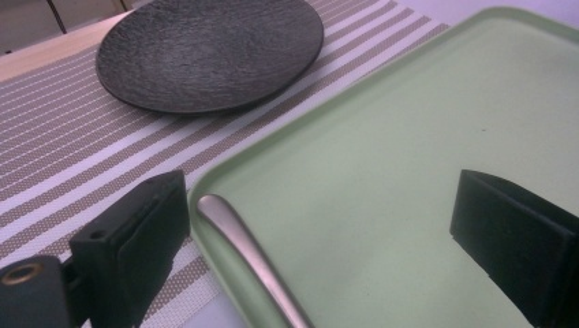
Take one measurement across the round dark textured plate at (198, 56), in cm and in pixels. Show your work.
Physical size ~ 19.6 cm
Edges: (97, 56), (316, 56)
Apparent size = 316 - 97 = 219 px
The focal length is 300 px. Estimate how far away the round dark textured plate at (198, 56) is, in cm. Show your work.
Distance = focal length * physical size / apparent size = 300 * 19.6 / 219 = 26.8 cm
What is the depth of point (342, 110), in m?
0.238
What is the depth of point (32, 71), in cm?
29.0
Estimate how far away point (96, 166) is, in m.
0.220
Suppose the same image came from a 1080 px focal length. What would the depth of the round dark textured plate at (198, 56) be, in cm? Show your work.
Distance = focal length * physical size / apparent size = 1080 * 19.6 / 219 = 96.7 cm
